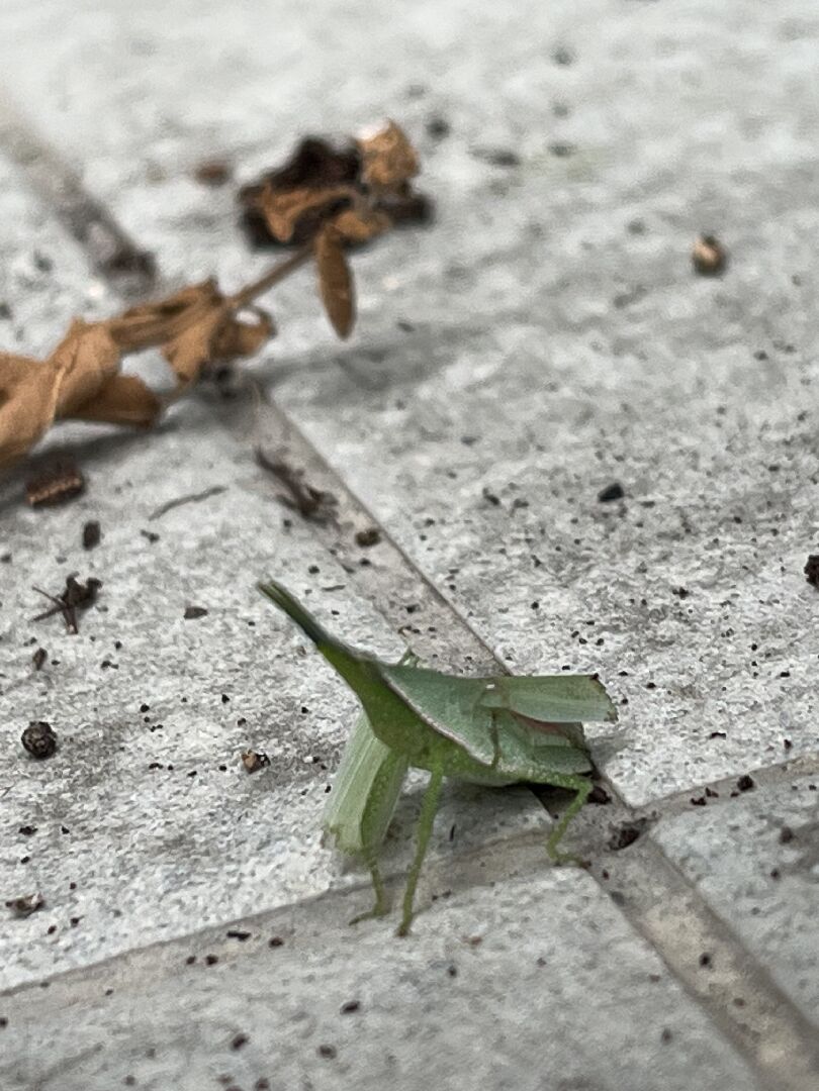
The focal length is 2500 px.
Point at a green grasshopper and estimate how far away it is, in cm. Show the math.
Pixel: (446, 740)
Endpoints: (347, 745), (616, 718)
Size in the image = sqrt((616 - 347)**2 + (745 - 718)**2) = 270 px
Physical size ~ 2.1 cm
Distance from the camera = focal length * physical size / size in the image = 2500 * 2.1 / 270 = 19.4 cm
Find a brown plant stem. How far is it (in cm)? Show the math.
Pixel: (270, 278)
Endpoints: (231, 304), (311, 249)
Size in the image = sqrt((311 - 231)**2 + (304 - 249)**2) = 97 px
Physical size ~ 1.1 cm
Distance from the camera = focal length * physical size / size in the image = 2500 * 1.1 / 97 = 28.4 cm
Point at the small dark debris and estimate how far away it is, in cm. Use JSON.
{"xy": [299, 490], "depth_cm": 24.8}
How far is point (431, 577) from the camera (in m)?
0.233
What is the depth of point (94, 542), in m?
0.244
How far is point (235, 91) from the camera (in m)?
0.347
